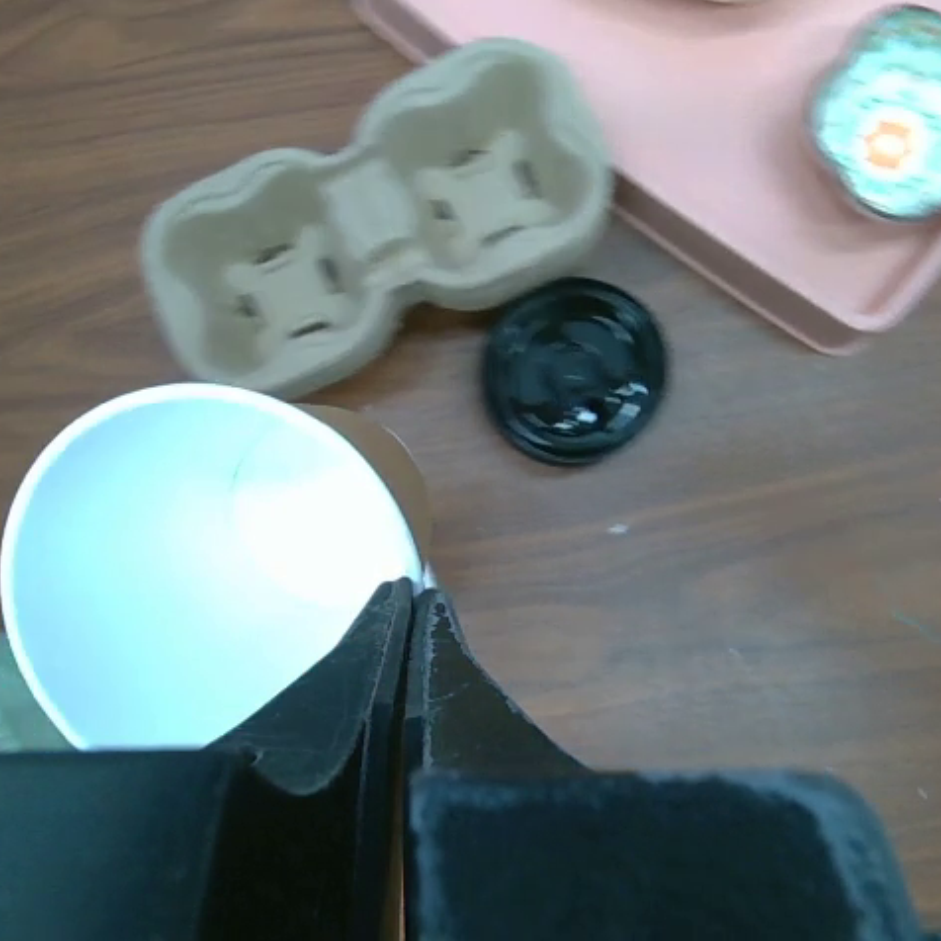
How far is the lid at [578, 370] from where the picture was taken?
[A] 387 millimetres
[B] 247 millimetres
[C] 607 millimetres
[A] 387 millimetres
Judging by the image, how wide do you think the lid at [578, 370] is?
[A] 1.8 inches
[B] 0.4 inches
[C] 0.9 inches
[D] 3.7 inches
[D] 3.7 inches
